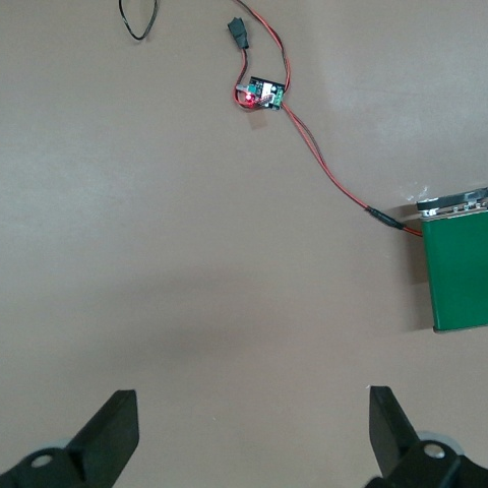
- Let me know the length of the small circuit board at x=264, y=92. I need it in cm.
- About 4.9 cm
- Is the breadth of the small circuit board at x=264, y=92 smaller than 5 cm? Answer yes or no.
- Yes
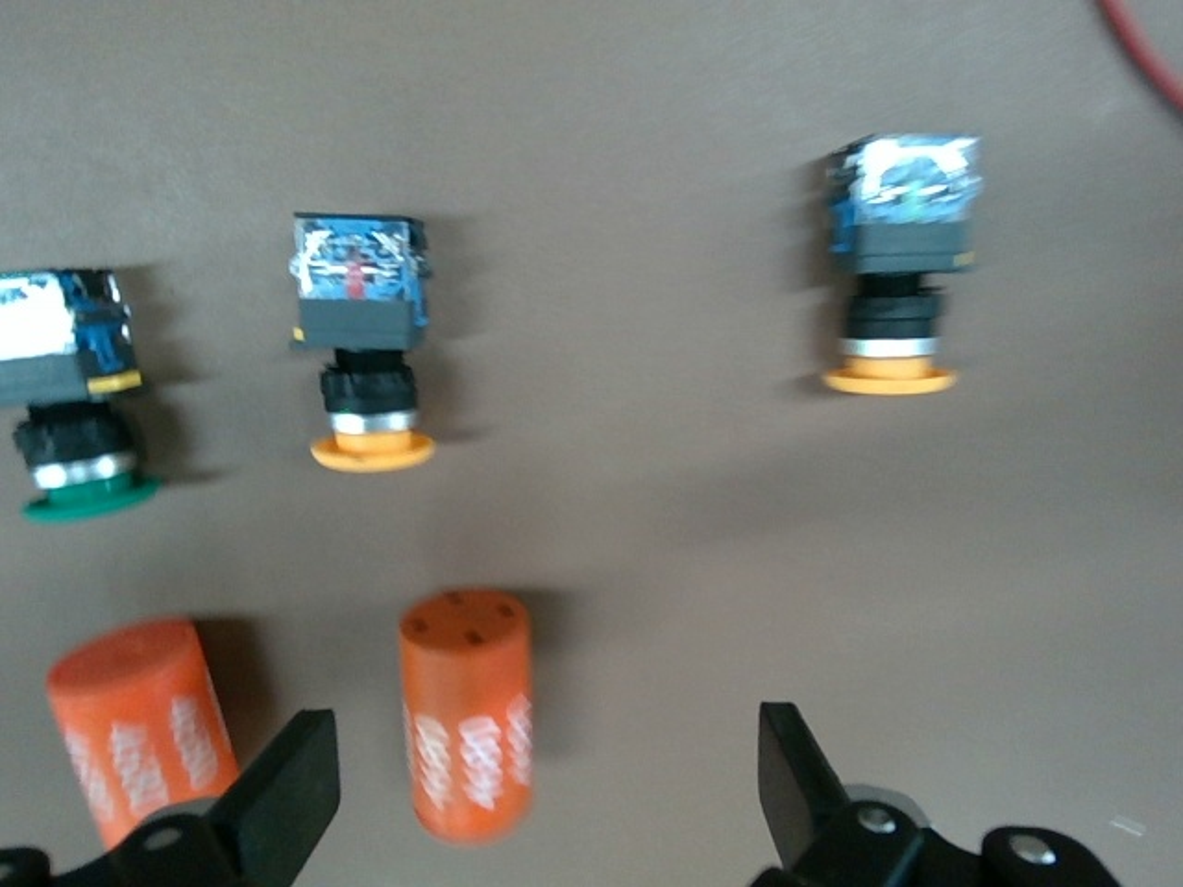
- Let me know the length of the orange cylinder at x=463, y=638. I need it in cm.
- About 8.9 cm
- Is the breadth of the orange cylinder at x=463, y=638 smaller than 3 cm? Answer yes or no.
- No
